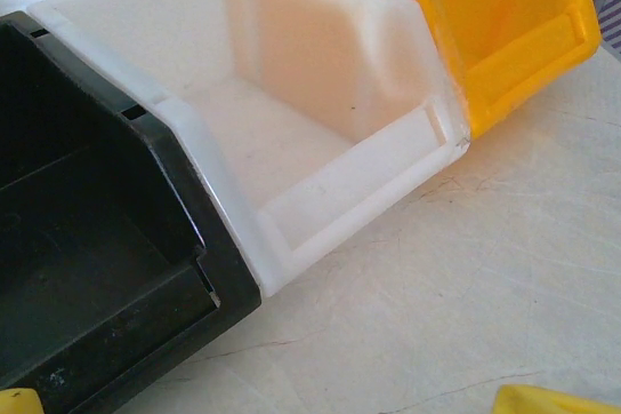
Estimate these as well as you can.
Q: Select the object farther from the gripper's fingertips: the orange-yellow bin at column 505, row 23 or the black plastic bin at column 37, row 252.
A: The orange-yellow bin
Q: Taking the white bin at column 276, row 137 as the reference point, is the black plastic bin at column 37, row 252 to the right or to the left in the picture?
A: Left
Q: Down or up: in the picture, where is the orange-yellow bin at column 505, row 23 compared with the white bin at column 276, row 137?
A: Up
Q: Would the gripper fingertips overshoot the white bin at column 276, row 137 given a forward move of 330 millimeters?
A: Yes
